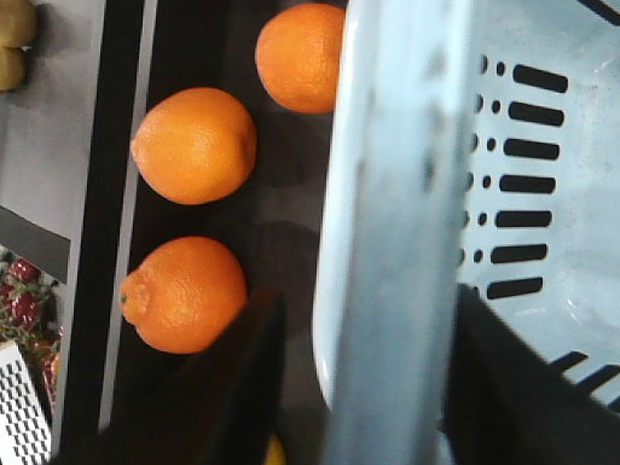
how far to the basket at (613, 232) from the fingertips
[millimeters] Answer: 202
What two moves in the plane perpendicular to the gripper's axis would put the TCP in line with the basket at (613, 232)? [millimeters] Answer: right 120 / down 56
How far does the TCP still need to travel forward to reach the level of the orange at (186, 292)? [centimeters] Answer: 29.1
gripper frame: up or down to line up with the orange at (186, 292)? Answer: down
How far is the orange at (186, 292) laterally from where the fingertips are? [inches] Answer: left 5.1
